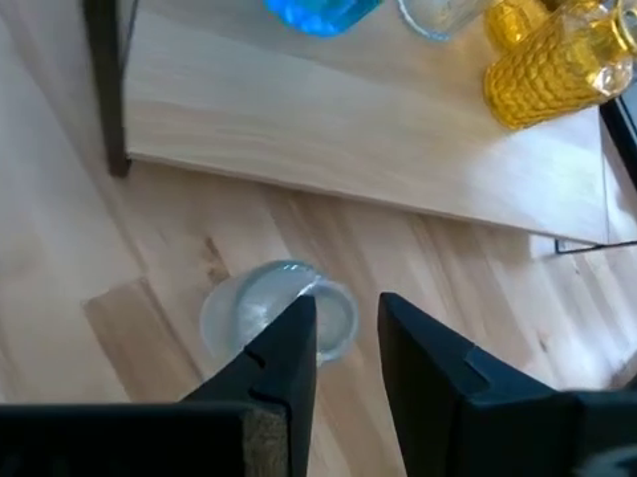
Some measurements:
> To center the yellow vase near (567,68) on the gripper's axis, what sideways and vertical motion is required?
15.9 cm to the right, 6.2 cm up.
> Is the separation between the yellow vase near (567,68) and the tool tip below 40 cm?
Yes.
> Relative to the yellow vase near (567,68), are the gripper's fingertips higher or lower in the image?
Lower.
